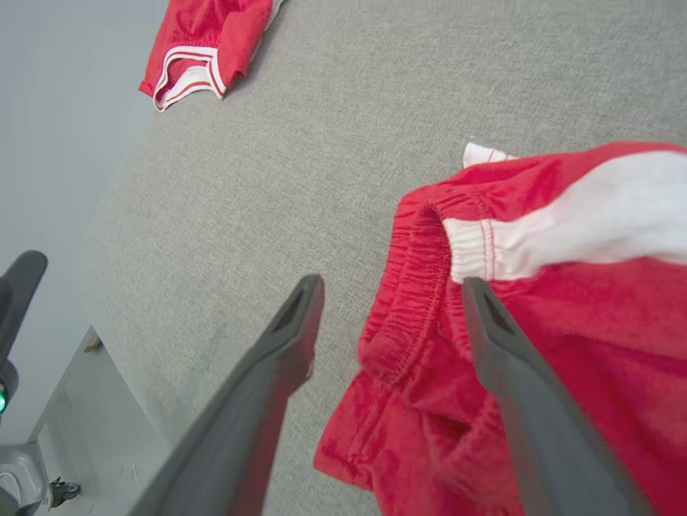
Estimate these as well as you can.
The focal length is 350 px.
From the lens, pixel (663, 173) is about 72 millimetres away.
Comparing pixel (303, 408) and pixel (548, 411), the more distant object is pixel (303, 408).
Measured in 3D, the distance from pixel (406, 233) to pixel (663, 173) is 83 millimetres.
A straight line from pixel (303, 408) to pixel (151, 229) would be 246 millimetres long.
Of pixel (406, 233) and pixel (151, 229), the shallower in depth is pixel (406, 233).
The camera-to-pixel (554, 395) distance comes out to 63 millimetres.
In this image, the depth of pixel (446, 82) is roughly 203 millimetres.
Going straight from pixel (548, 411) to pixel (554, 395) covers 4 millimetres.
